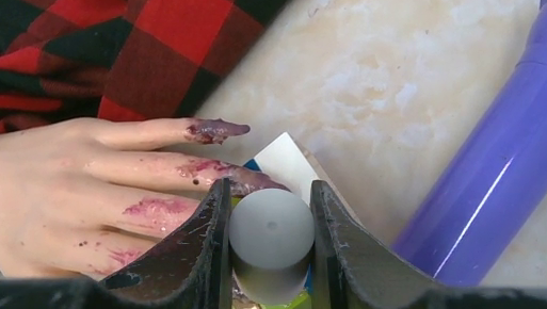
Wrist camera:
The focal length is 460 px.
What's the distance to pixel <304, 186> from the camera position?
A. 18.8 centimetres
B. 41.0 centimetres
A

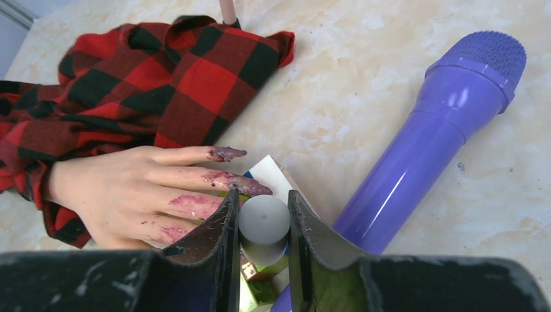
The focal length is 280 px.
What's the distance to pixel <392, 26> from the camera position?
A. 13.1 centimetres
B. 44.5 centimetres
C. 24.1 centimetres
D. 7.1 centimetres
C

